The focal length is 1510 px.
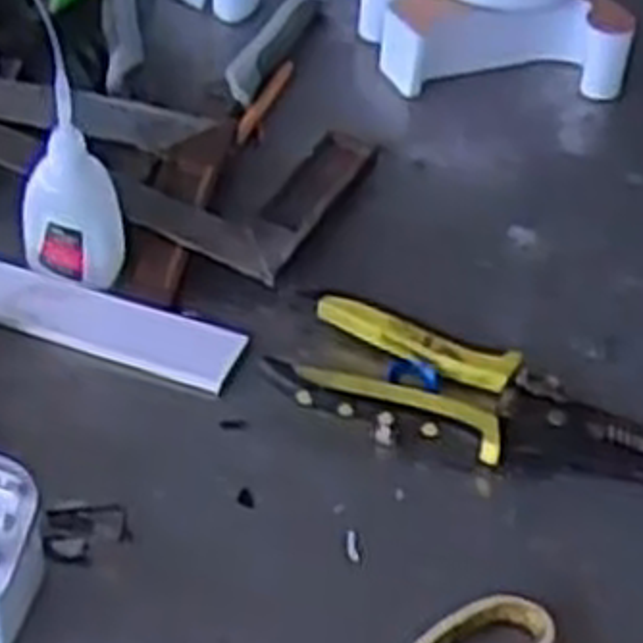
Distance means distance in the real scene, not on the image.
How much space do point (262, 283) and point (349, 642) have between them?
0.561 feet

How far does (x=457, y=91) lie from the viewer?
2.595 ft

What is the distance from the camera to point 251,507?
60.4 cm

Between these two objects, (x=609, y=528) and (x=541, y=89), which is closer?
(x=609, y=528)

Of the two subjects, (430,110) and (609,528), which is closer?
(609,528)

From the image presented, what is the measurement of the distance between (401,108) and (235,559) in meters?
0.286

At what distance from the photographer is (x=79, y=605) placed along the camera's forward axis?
57.4 cm

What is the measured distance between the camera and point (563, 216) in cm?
72.8

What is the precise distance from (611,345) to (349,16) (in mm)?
266

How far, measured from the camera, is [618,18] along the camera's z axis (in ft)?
2.501

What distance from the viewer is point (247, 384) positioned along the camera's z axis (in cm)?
64.7

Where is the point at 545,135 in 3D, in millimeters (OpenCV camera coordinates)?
(116, -96, 777)

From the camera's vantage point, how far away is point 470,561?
59.7 centimetres

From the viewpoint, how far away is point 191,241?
67.4cm

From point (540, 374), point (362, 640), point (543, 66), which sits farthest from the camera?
point (543, 66)

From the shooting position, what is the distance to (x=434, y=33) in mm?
780

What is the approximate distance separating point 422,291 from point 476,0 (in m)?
0.177

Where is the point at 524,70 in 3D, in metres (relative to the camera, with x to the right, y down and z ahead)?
(0.107, -0.132, 0.791)

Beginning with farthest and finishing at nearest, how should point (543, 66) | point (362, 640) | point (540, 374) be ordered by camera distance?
point (543, 66), point (540, 374), point (362, 640)

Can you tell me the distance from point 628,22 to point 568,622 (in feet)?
1.074

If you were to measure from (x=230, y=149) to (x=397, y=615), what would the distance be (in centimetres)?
25.1

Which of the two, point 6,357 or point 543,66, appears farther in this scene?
point 543,66

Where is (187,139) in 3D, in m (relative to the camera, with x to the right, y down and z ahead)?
(-0.064, -0.087, 0.722)
